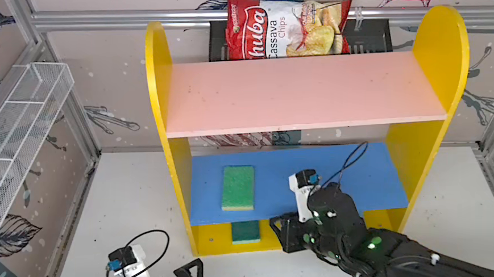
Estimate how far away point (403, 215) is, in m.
0.96
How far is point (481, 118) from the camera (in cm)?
120.5
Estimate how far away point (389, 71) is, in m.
0.80
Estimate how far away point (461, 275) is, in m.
0.53
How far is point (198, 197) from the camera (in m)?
0.95
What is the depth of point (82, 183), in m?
1.21
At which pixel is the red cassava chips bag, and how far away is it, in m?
(257, 29), 0.883 m
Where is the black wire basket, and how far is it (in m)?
(366, 34), 0.950 m
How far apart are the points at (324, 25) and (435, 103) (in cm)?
29.2
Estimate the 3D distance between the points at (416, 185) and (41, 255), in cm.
91.0
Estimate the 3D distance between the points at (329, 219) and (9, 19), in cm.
82.8
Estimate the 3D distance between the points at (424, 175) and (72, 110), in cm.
92.3
